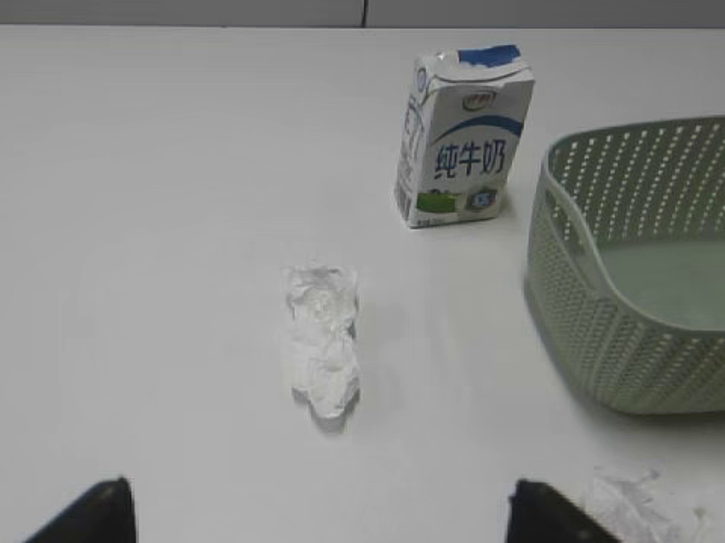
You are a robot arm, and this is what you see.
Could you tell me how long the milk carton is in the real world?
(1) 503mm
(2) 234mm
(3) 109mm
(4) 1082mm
3
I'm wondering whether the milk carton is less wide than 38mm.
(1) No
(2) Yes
1
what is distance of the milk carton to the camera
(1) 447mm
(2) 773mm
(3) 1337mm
1
